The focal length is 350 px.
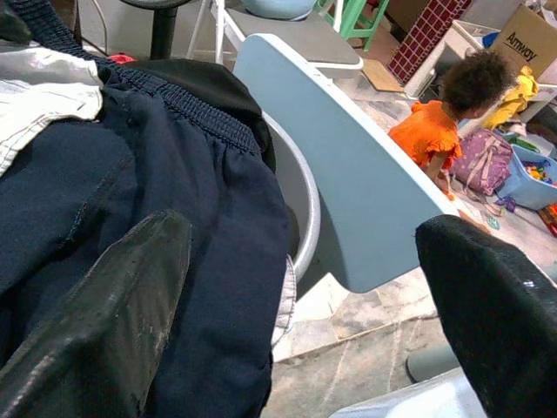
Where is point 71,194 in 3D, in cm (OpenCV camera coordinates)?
(-13.7, -0.8, 23.4)

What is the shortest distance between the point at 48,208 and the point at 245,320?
147mm

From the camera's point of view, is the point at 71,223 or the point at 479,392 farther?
the point at 71,223

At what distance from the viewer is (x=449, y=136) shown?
3.920 feet

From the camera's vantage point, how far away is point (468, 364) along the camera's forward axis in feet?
0.261

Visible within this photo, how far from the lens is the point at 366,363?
94.4cm

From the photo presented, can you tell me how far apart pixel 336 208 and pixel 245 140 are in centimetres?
15.5

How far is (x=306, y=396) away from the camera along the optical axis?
855mm

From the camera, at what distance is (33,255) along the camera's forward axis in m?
0.205

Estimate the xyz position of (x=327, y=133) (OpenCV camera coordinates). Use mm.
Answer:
(61, -89, 434)

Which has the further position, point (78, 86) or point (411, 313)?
point (411, 313)

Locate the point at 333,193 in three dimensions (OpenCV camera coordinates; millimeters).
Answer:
(72, -16, 452)

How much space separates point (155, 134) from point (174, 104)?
70mm

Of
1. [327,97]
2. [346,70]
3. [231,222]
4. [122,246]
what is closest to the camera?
[122,246]

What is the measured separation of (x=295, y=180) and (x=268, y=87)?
6.07 inches

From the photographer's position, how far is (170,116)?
1.055 feet

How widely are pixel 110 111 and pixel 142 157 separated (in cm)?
6.8

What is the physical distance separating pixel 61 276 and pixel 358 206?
1.048 feet

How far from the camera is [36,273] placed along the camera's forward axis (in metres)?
0.204

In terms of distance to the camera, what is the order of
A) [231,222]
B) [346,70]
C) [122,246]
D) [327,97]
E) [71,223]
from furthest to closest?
[346,70] > [327,97] > [231,222] > [71,223] > [122,246]

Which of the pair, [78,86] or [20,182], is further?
[78,86]

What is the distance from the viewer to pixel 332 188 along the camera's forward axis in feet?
1.477

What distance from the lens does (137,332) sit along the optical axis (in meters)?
0.068
